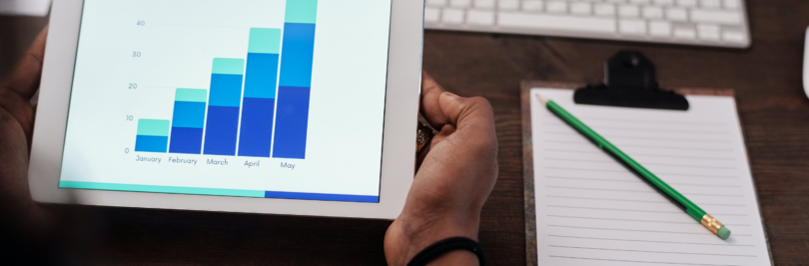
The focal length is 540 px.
The surface at <111, 216> vs the black clipboard clip, which is nearer the lens? Format: JSON
=> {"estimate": "surface at <111, 216>"}
How far does the camera sit from the green pencil? [centimetres] Format: JSON
=> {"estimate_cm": 40.8}
If I'm looking through this camera, how far away is the surface at <313, 133>? [centimetres] Format: JSON
=> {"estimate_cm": 34.7}
Determine whether the surface at <354, 38> is located at a distance greater than 30 cm from the camera. Format: JSON
=> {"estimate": true}
Quick one: depth of the surface at <184, 182>? [centimetres] Format: JSON
=> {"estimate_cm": 34.7}
